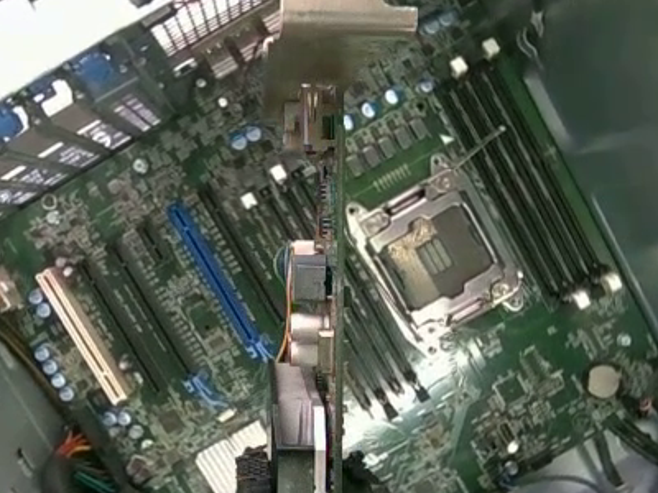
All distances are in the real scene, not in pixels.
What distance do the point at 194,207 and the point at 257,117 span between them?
6.2 centimetres

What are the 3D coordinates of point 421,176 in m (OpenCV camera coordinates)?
(0.052, -0.040, 0.378)

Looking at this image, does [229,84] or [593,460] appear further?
[593,460]

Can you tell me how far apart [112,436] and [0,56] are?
231mm

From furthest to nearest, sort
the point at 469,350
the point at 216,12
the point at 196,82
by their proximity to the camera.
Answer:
the point at 469,350 → the point at 196,82 → the point at 216,12

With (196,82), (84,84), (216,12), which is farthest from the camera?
(196,82)

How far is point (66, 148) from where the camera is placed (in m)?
0.301

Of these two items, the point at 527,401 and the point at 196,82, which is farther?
the point at 527,401

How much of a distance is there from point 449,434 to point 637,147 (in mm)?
187

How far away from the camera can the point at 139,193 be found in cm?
36.4

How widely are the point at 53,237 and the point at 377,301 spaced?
0.190m

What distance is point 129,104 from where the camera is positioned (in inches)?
11.28

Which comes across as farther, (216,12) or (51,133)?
(216,12)

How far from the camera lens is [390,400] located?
38.1cm

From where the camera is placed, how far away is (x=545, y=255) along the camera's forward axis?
385 millimetres

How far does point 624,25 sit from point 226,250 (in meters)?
0.220

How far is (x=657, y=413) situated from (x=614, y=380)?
0.050 meters

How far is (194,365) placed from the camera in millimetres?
370

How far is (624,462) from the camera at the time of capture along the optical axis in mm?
414

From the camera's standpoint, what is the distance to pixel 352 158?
0.373m

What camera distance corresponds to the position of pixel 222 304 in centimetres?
36.3

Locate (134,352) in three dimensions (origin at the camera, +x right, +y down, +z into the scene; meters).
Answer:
(-0.111, 0.060, 0.359)

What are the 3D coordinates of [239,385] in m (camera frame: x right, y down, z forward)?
(-0.053, 0.081, 0.373)
